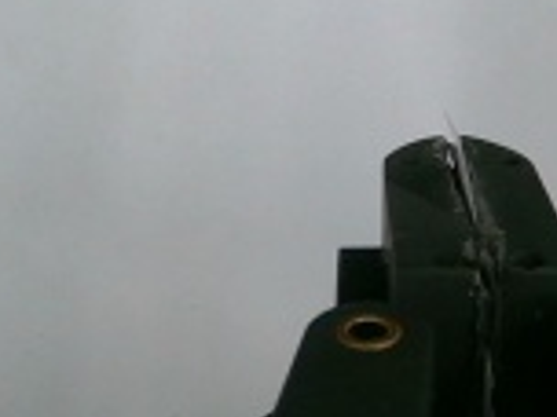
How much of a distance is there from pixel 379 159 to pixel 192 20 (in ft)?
0.279

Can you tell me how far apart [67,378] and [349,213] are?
0.105 metres

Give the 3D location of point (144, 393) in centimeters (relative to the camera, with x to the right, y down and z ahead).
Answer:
(-4.1, 5.8, 26.3)

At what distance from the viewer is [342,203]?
0.281 m

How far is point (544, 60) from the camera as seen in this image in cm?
29.9

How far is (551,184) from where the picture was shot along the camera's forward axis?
287mm

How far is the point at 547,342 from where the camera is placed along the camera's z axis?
0.257ft

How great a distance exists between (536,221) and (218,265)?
0.622ft

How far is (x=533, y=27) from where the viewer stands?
30.2 cm

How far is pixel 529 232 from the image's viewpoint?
8.9cm

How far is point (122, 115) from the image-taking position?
0.283 meters

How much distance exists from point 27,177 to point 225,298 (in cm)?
7.7

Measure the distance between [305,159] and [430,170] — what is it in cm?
16.9

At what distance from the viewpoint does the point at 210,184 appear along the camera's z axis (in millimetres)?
280

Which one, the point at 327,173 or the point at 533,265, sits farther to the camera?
the point at 327,173

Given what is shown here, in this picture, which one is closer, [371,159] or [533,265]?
[533,265]

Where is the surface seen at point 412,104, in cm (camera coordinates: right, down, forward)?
(5.0, -3.9, 29.1)

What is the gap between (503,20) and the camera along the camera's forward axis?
30.2 centimetres

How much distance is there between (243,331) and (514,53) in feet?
0.482

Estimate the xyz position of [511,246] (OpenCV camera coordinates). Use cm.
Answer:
(2.6, 0.4, 8.6)

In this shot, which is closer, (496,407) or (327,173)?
(496,407)
